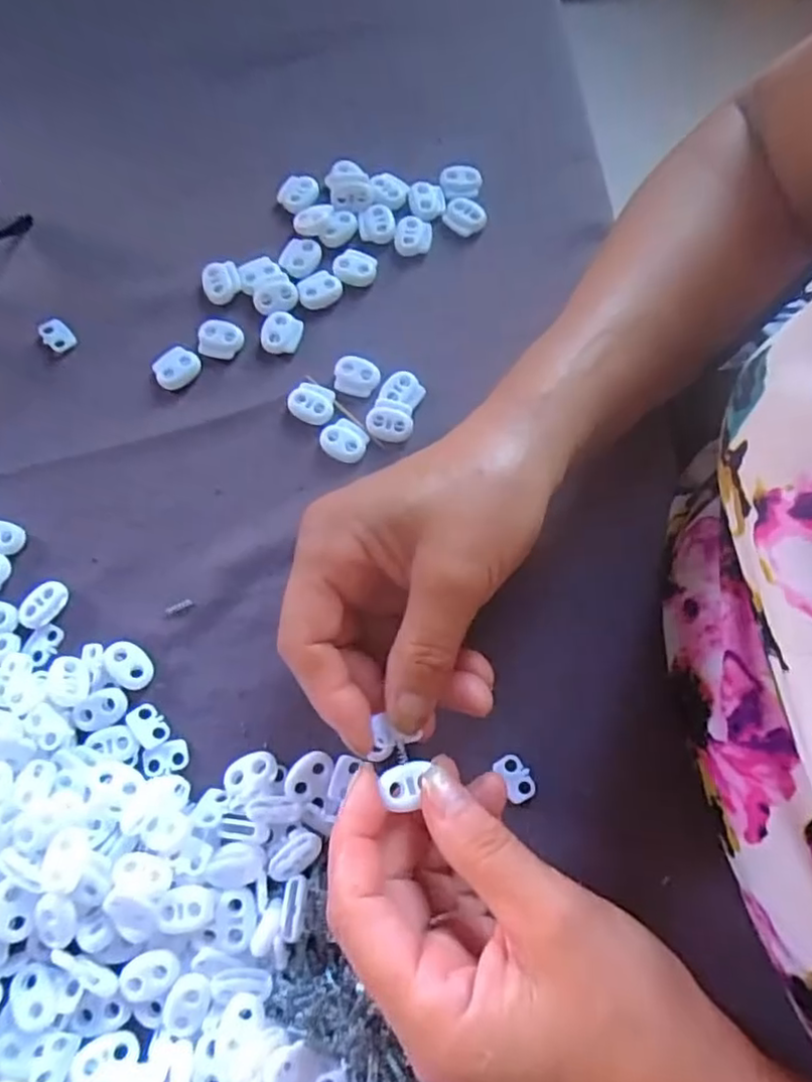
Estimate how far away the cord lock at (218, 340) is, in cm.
32.8
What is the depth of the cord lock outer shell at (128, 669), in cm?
28.3
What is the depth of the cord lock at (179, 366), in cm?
32.3
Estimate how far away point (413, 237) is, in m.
0.341
